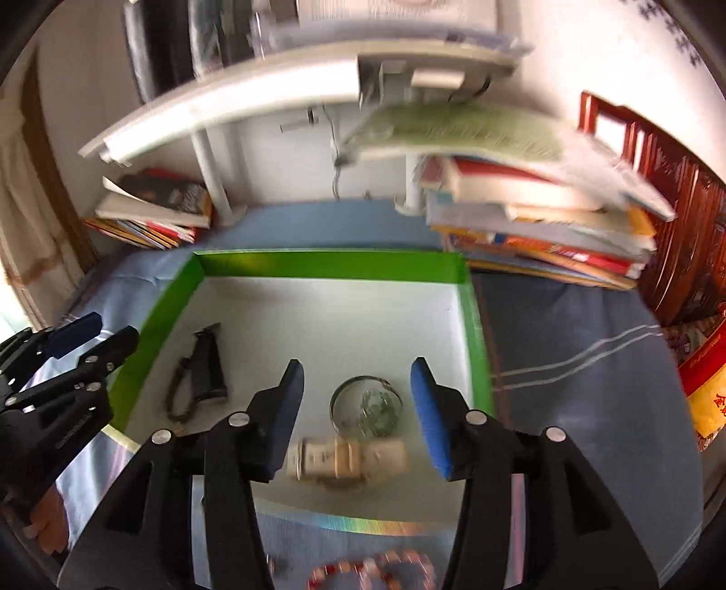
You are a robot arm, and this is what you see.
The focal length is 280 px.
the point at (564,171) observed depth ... 15.3 cm
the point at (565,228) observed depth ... 22.1 cm
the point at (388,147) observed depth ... 20.0 cm
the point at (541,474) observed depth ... 5.0 cm
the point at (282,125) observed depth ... 40.5 cm
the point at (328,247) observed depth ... 38.5 cm
